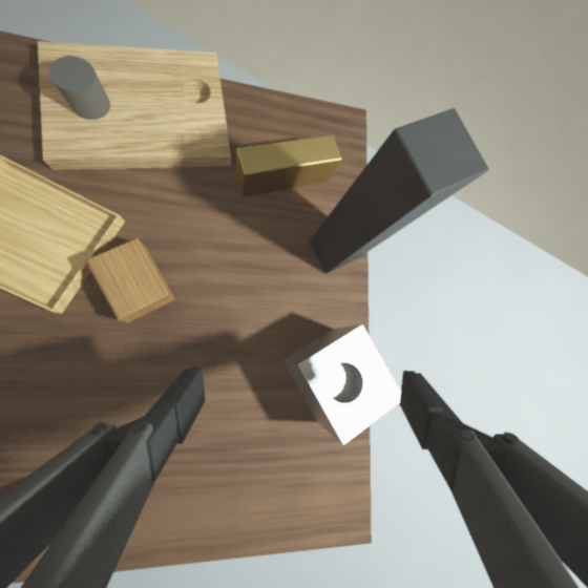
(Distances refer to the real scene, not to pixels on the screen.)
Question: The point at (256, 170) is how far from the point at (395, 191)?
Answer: 131mm.

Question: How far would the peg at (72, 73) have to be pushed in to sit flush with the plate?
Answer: 28mm.

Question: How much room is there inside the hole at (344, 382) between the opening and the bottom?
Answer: 13mm.

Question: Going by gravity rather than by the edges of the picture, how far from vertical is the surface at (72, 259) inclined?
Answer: 90 deg.

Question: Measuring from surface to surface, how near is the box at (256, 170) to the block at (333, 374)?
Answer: 143mm.

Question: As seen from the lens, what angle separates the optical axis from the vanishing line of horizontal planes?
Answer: 74 deg.

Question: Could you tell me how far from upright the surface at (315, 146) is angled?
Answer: 90 deg.

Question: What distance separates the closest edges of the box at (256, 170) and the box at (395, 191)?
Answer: 49mm.

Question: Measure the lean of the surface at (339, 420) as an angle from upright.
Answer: 90 deg.

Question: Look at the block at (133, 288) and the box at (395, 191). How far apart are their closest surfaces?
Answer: 132mm.

